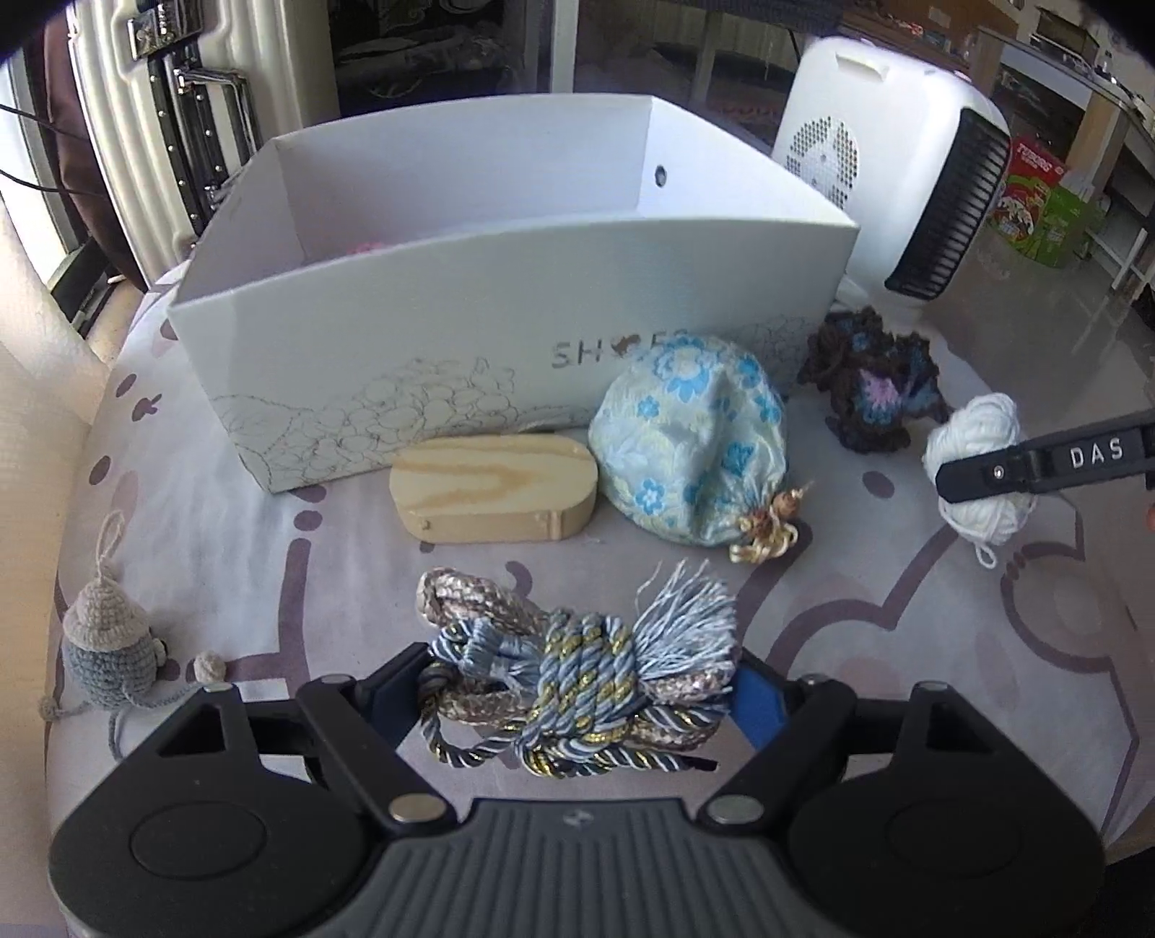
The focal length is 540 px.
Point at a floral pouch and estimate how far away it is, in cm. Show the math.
Location: (686, 447)
Edges: (646, 529), (743, 348)
Size in pixels = √((743 − 646)² + (529 − 348)²) = 205 px
True size ≈ 9.0 cm
Distance = focal length × true size / size in pixels = 540 × 9.0 / 205 = 23.7 cm
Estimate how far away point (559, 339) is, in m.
0.216
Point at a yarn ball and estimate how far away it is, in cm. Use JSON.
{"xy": [979, 425], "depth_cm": 18.5}
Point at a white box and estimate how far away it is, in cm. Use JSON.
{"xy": [376, 347], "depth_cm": 19.1}
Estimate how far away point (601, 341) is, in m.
0.224
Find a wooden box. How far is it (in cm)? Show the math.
Location: (494, 497)
Edges: (389, 490), (597, 484)
Size in pixels = √((597 − 389)² + (490 − 484)²) = 208 px
True size ≈ 8.9 cm
Distance = focal length × true size / size in pixels = 540 × 8.9 / 208 = 23.1 cm
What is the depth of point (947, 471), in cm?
19.2
